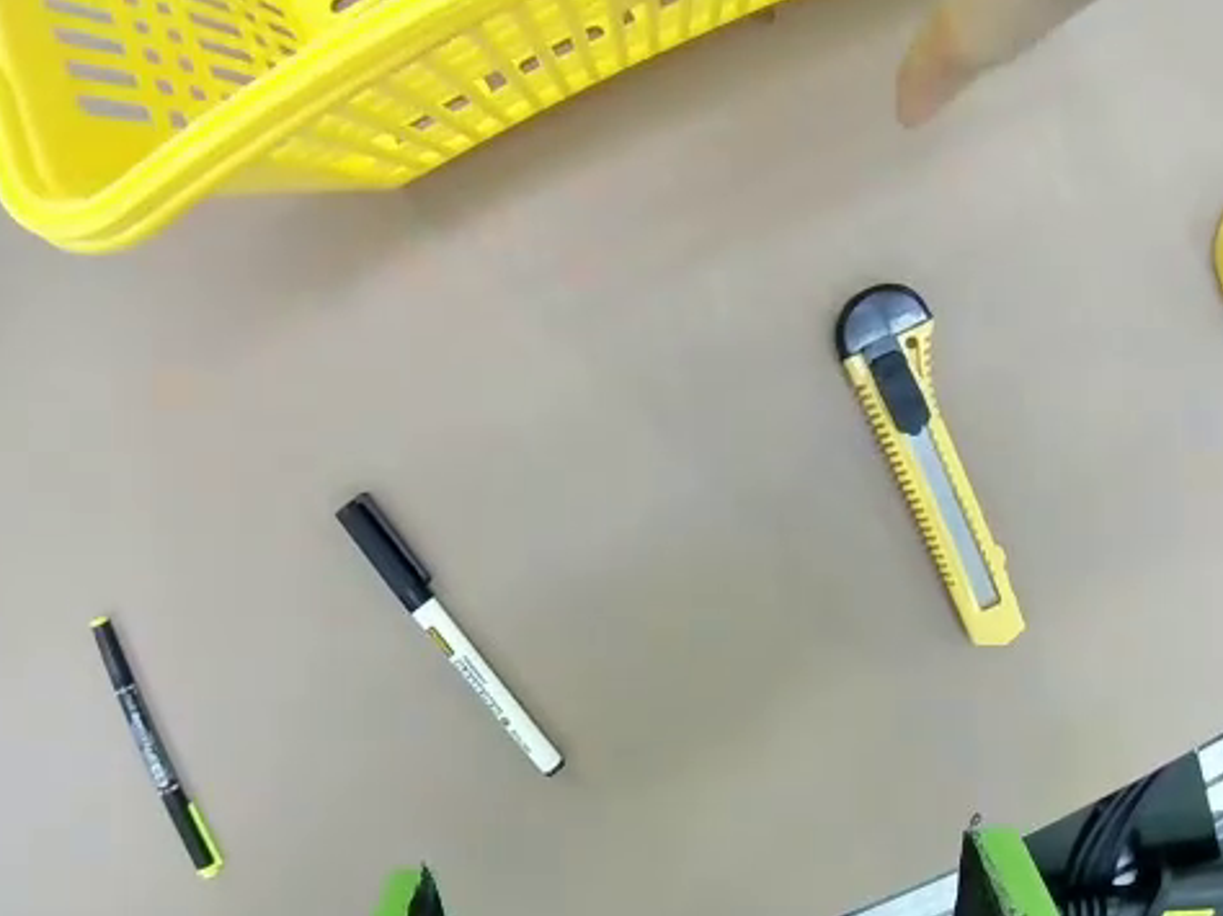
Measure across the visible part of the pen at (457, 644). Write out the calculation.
Physical span ≈ 13.6 cm
Opposite edges: (351, 504), (555, 773)
Apparent span = √((555 − 351)² + (773 − 504)²) = 338 px
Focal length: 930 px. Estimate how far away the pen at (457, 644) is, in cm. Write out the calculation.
Distance from the camera = focal length × physical span ÷ apparent span = 930 × 13.6 ÷ 338 = 37.4 cm
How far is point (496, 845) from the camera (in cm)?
39.4
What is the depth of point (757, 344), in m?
0.338
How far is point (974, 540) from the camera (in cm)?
34.4
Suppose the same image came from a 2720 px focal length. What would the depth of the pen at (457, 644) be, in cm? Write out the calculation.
Distance from the camera = focal length × physical span ÷ apparent span = 2720 × 13.6 ÷ 338 = 109.4 cm
